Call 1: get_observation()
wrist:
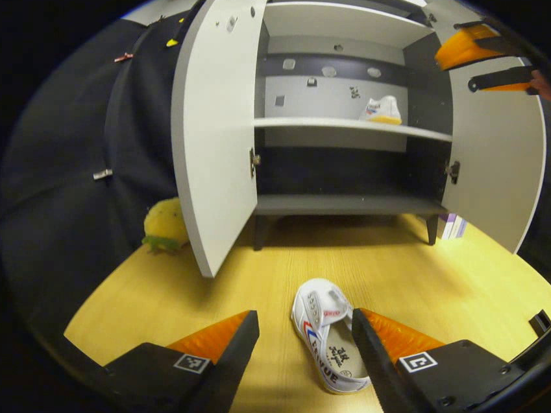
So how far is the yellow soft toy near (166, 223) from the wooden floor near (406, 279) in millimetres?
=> 599
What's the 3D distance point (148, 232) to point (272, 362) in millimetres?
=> 457
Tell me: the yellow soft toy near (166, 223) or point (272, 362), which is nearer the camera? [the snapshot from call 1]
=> point (272, 362)
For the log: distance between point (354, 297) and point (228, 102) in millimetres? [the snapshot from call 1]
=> 420
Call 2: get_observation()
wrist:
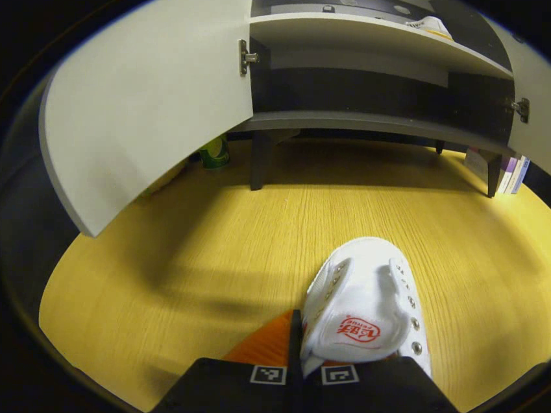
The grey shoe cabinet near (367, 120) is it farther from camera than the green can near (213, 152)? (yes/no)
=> No.
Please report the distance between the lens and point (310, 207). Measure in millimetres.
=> 293
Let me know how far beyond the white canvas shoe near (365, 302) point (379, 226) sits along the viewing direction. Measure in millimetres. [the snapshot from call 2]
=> 134
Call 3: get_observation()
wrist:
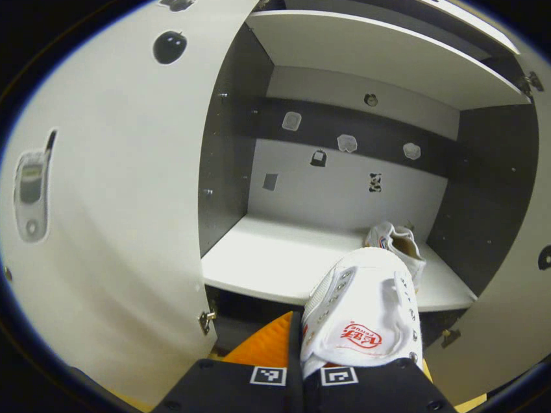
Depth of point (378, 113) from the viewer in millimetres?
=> 389
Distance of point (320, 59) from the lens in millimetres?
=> 346
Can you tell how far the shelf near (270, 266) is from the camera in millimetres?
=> 312
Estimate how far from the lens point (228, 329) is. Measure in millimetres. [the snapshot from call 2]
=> 152
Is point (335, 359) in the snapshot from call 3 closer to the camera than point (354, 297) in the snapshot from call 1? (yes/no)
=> Yes.
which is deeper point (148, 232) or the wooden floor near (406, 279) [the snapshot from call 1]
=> point (148, 232)
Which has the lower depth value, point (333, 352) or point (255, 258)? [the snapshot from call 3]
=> point (333, 352)
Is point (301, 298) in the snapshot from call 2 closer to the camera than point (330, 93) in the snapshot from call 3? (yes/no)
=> Yes.
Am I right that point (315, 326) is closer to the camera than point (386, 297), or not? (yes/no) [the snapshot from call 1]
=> Yes.
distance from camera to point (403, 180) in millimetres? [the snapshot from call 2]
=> 333
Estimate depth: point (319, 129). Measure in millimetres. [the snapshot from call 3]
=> 431
